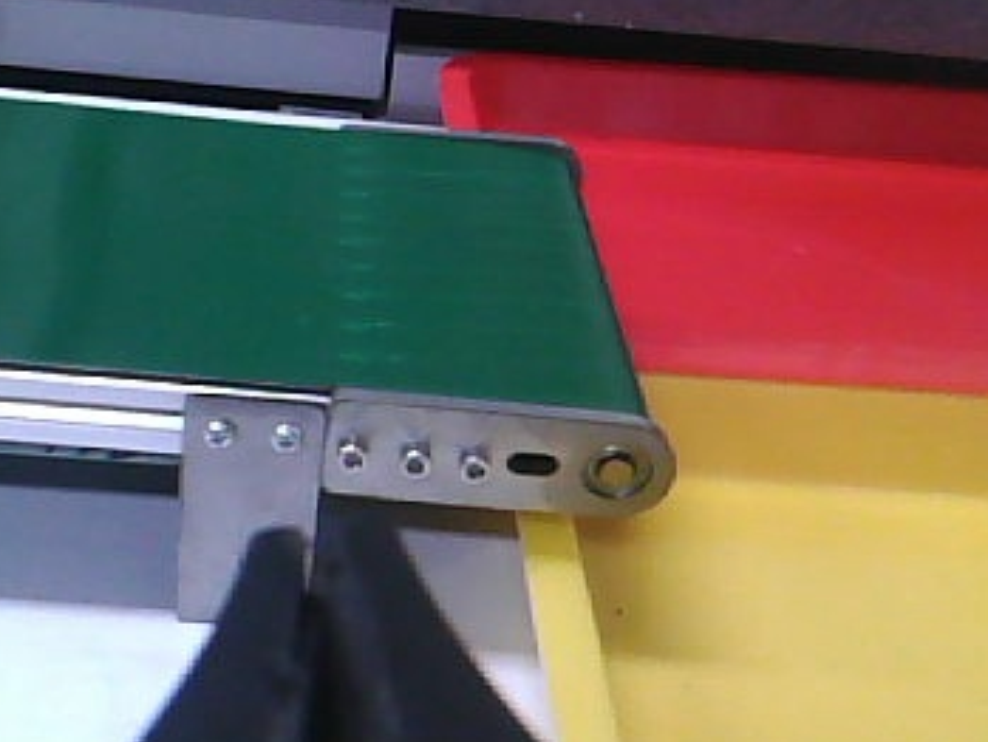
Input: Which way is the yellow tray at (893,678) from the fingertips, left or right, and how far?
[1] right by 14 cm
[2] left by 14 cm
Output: [1] right by 14 cm
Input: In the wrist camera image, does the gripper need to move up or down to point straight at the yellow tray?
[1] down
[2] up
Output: [1] down
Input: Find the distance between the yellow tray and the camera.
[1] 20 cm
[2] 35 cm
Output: [2] 35 cm
